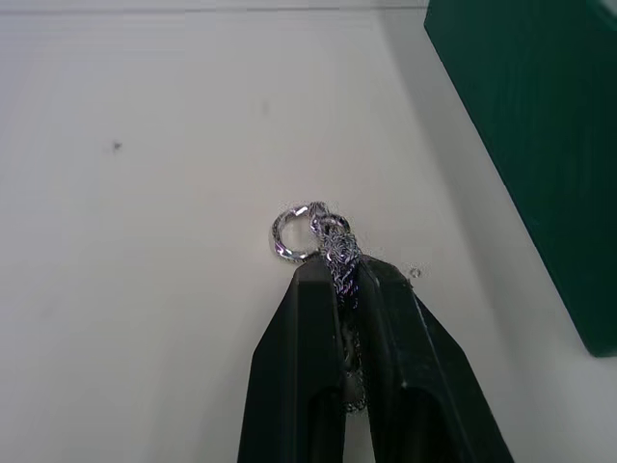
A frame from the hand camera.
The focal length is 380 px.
Along the camera's viewing axis, the spot at (417, 111) is 15 cm out.
The actual distance between the spot at (325, 237) and the table seen at (145, 289) is close to 6 cm.
In the real scene, the spot at (487, 319) and the spot at (388, 23) are separated by 15 cm, point to point.
The spot at (417, 111) lies at a distance from the spot at (536, 376) of about 10 cm.
The distance between the lens and the spot at (325, 237) is 10 cm.
The distance from the camera to the spot at (388, 23) minus the distance to the spot at (487, 319) comes out to 8 cm.
Looking through the camera, the table seen at (145, 289) is about 11 cm away.
